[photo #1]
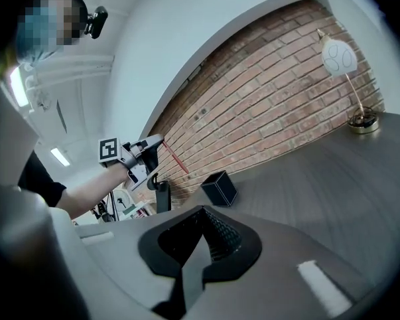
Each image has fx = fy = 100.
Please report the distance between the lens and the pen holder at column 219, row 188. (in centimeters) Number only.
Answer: 34.8
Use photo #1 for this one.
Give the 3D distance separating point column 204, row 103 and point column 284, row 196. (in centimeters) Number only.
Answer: 60.7
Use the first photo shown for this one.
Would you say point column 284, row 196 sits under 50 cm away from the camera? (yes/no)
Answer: Yes
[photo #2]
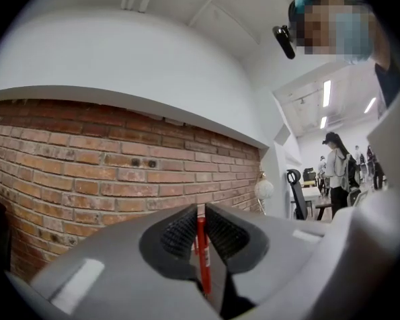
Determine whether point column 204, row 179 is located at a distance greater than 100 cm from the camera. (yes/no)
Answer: No
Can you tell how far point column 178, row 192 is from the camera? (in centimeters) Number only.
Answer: 46.7
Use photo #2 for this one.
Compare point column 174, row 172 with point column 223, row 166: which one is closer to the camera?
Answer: point column 174, row 172
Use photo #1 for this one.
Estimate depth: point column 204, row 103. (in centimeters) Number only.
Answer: 56.6
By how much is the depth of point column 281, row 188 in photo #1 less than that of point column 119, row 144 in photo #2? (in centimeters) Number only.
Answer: 9.2
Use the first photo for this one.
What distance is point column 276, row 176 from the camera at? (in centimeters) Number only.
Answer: 32.4
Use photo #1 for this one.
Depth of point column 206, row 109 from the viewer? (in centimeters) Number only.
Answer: 57.5
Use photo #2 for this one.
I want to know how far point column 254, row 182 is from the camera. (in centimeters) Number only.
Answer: 88.4
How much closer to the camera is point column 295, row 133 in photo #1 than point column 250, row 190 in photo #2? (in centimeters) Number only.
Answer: 46.4
